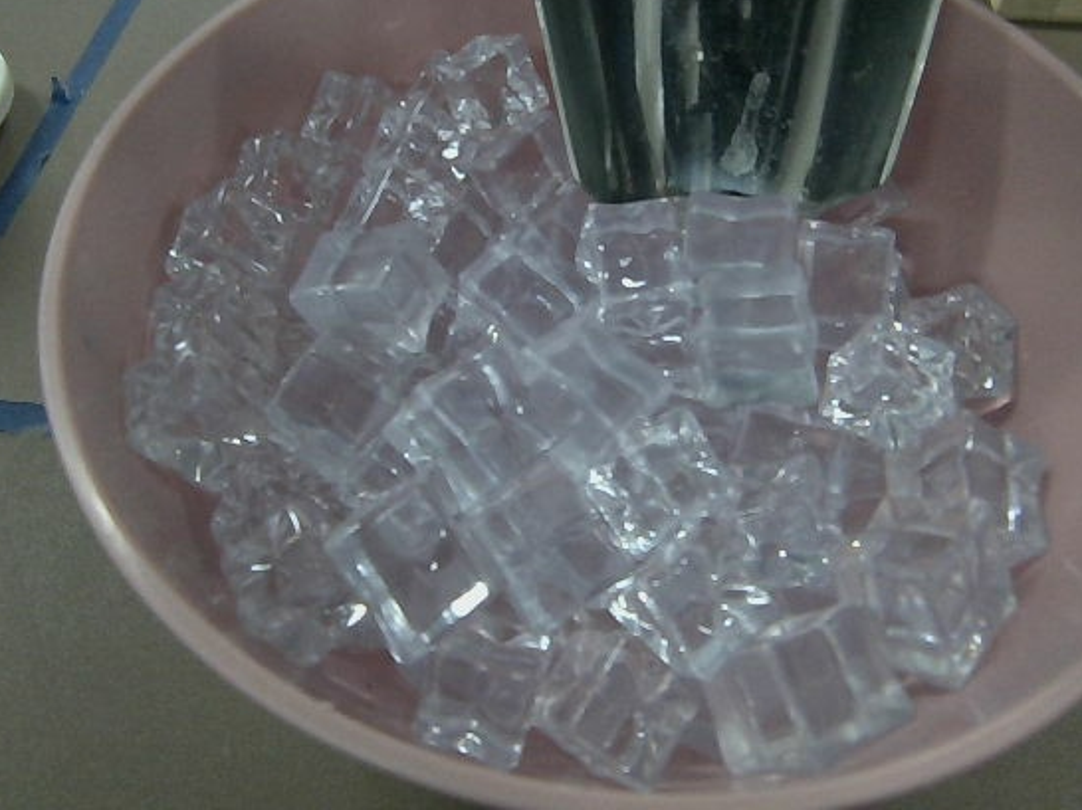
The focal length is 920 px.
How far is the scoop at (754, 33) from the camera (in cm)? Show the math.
Actual size ~ 7.7 cm
Endpoints: (545, 33), (930, 33)
Size in pixels = 930 - 545 = 385 px
Depth = focal length * actual size / size in pixels = 920 * 7.7 / 385 = 18.4 cm
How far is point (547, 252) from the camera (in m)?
0.207
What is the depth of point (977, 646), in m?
0.152
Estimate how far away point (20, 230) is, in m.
0.293
